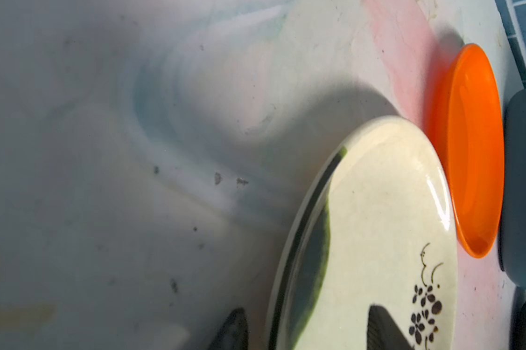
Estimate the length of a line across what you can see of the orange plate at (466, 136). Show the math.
Real size ≈ 14.0 cm
Edge pixels: (458, 55), (478, 257)
Size in pixels = sqrt((478 - 458)^2 + (257 - 55)^2) = 203 px
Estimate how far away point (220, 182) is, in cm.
9.5
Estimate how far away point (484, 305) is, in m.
0.305
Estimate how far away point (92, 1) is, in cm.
7.3
